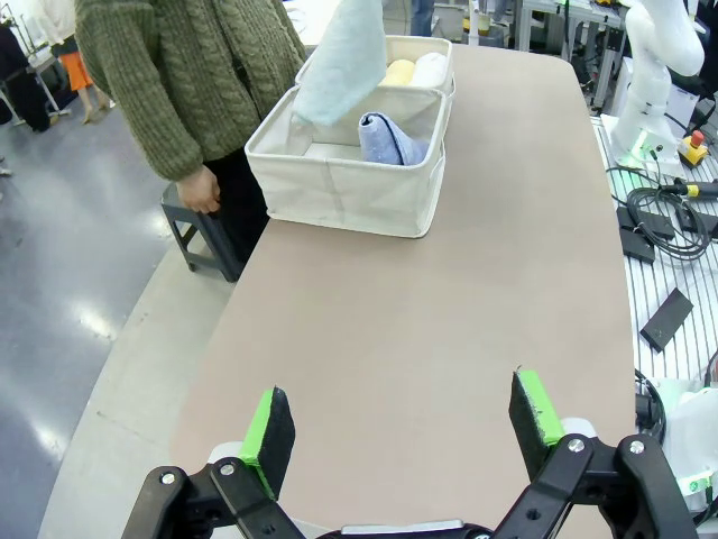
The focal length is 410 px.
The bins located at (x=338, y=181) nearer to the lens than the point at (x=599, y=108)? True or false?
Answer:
true
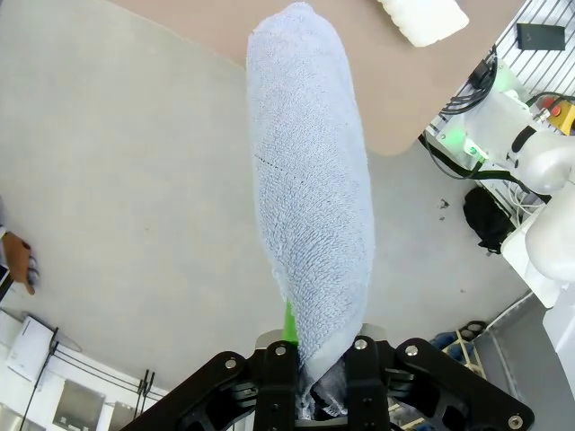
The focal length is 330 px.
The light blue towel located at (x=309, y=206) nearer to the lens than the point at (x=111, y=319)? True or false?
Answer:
true
